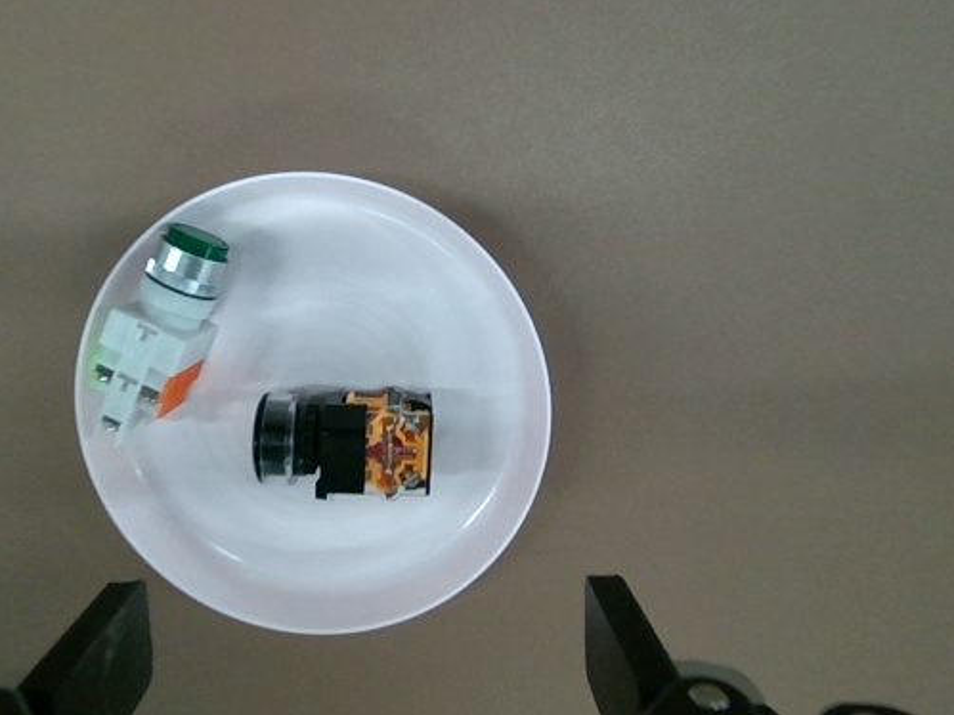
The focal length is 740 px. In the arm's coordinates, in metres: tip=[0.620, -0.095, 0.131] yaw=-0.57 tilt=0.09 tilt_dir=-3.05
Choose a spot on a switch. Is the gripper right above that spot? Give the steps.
Switch: at (348, 444)
Where the gripper would land: (404, 431)
Error right in the picture ≈ -0.020 m
Error up in the picture ≈ -0.004 m
Picture right, in the arm's axes = (cos(yaw), sin(yaw)) = (cos(-0.57), sin(-0.57)) = (0.842, -0.540)
Picture up, in the arm's axes = (-sin(yaw), cos(yaw)) = (0.540, 0.842)
Move = error right × picture right + error up × picture up = -0.020 × (0.842, -0.540) + (-0.004) × (0.540, 0.842) = (-0.019, 0.007) m
Goal = tip + move = (0.620, -0.095) + (-0.019, 0.007) = (0.601, -0.088) m
Length of the move = √((-0.019)² + 0.007²) = 0.02025 m
Lined up (within 0.02 m)? 0.02025 ≥ 0.02, so no
